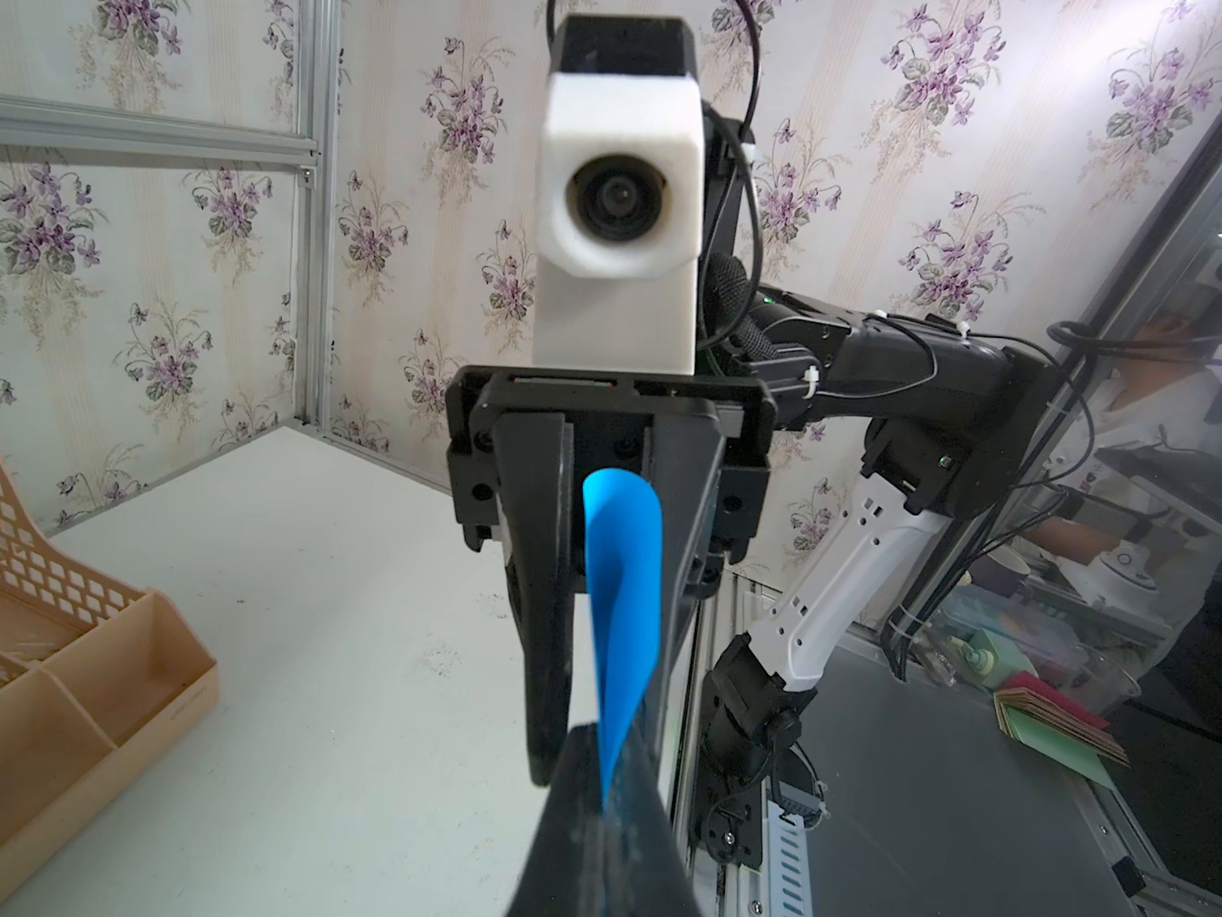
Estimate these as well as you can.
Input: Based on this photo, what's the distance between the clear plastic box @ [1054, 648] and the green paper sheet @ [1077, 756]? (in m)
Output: About 0.211 m, straight-line.
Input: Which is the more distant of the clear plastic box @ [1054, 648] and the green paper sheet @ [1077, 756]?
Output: The clear plastic box is further.
